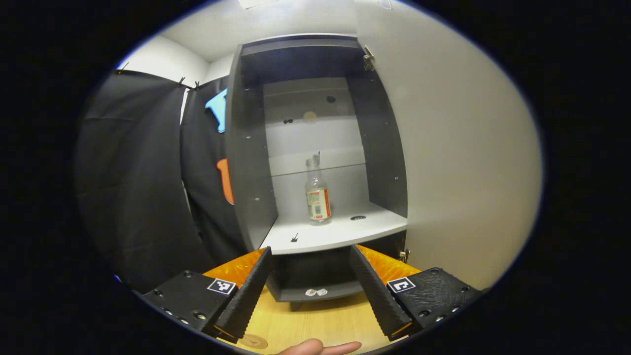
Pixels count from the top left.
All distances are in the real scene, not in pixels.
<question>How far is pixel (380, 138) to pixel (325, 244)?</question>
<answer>32.6 centimetres</answer>
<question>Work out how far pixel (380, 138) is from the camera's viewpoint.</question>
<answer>38.2 centimetres</answer>
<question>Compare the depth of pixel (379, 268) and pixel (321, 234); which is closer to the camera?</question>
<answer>pixel (379, 268)</answer>
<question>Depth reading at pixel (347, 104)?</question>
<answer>53.0 centimetres</answer>
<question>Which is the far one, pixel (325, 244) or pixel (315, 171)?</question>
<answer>pixel (315, 171)</answer>
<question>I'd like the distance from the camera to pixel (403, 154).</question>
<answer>28.8 centimetres</answer>
